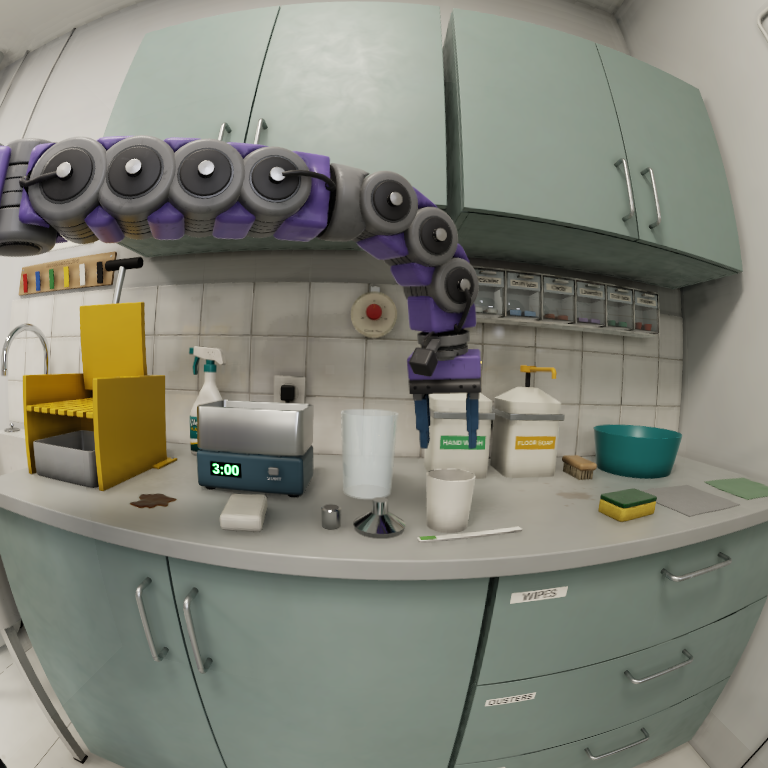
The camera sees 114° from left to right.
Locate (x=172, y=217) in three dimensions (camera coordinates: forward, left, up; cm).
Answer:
(29.4, 19.3, 15.2)

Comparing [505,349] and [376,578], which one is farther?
[505,349]

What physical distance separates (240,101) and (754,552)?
1453mm

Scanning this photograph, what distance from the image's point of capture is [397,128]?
2.155 ft

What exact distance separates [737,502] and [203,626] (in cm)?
98.6

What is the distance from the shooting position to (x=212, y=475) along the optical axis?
2.067 feet

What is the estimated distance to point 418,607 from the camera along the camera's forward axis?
1.510 ft

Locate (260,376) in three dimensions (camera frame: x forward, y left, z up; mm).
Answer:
(982, 324, 20)

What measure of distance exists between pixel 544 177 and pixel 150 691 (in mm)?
1261

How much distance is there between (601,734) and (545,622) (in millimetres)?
457

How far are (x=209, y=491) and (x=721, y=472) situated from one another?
1219mm

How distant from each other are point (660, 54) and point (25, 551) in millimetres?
2320

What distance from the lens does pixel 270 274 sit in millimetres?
977

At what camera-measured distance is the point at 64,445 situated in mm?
633

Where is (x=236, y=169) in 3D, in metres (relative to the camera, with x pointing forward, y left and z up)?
(0.306, 0.138, 0.201)

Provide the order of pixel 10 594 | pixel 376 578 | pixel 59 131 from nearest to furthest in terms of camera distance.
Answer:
pixel 376 578, pixel 10 594, pixel 59 131

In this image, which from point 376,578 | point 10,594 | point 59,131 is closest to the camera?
point 376,578

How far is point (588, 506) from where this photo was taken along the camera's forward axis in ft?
1.993

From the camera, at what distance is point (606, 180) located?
67.3 centimetres

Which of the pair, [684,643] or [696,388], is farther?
[696,388]

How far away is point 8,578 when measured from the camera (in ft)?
1.448

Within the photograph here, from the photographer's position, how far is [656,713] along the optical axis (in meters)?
0.496

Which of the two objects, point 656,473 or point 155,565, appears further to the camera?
point 656,473
